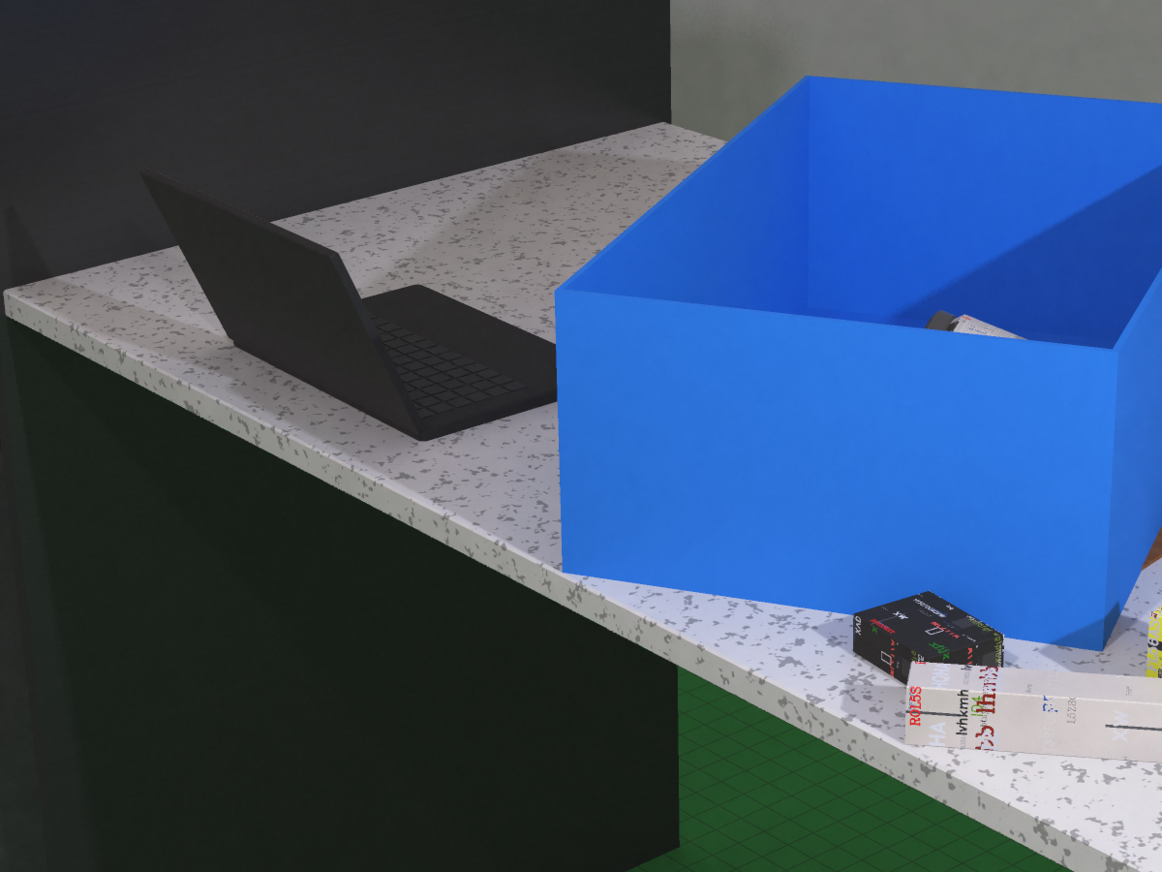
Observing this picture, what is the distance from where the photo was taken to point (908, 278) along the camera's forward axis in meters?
2.54

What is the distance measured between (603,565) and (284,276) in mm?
425

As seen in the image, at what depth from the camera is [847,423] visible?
6.381ft

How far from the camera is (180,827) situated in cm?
301.4

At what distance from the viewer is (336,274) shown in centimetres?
221.3

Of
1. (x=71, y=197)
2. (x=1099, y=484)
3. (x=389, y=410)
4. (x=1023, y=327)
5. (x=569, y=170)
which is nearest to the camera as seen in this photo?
(x=1099, y=484)

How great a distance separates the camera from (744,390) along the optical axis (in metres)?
1.97

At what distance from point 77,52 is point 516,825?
1.14m

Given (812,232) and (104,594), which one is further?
(104,594)

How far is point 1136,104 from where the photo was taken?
240.0 cm

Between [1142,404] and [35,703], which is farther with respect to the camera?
[35,703]

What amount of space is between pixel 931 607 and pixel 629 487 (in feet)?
0.78

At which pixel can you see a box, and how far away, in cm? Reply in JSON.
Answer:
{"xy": [924, 636], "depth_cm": 189.9}

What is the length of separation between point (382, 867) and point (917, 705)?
4.958 ft

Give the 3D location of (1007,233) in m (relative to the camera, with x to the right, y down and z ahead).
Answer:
(0.376, -0.178, 2.485)

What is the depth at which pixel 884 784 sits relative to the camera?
12.032ft

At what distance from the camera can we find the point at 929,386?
6.272 feet

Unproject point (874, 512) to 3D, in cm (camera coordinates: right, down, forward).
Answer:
(20.5, 5.3, 196.2)
